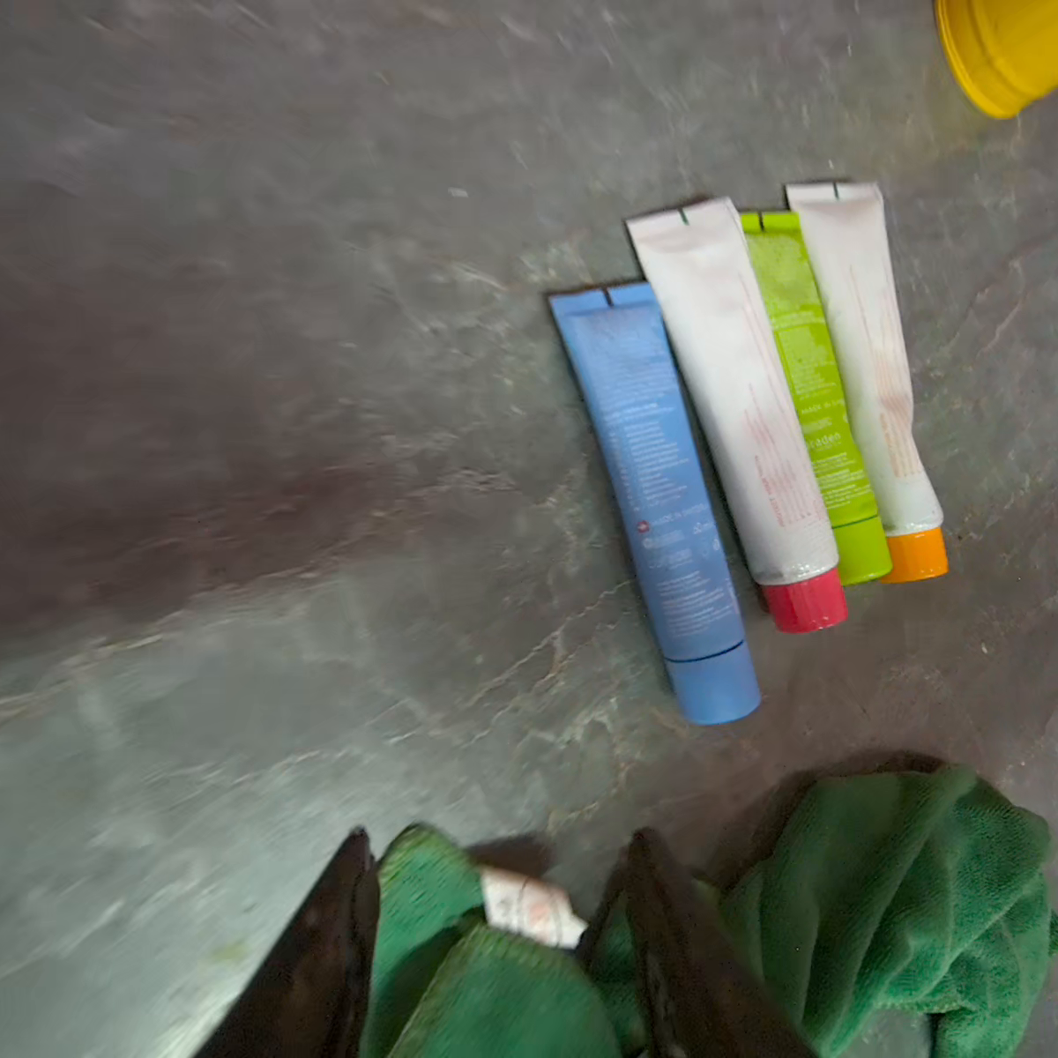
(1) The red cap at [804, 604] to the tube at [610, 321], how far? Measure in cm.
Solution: 12.4 centimetres
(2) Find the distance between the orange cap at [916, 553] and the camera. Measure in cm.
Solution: 25.2 centimetres
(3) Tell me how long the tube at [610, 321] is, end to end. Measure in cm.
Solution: 15.2 centimetres
